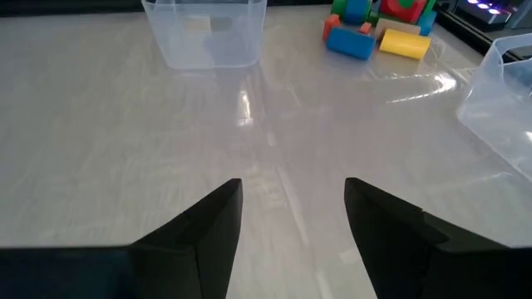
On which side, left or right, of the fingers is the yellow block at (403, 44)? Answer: right
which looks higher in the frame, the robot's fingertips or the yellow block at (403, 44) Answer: the yellow block at (403, 44)
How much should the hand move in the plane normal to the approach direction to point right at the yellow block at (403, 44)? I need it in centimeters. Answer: right 18.5 cm, up 6.2 cm
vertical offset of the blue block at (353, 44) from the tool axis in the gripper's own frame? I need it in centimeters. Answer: up 6.2 cm
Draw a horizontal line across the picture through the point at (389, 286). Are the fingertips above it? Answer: yes
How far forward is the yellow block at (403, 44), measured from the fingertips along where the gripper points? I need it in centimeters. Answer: 31.7 cm
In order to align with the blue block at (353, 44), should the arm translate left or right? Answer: right
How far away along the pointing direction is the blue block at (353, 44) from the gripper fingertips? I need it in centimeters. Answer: 31.1 cm
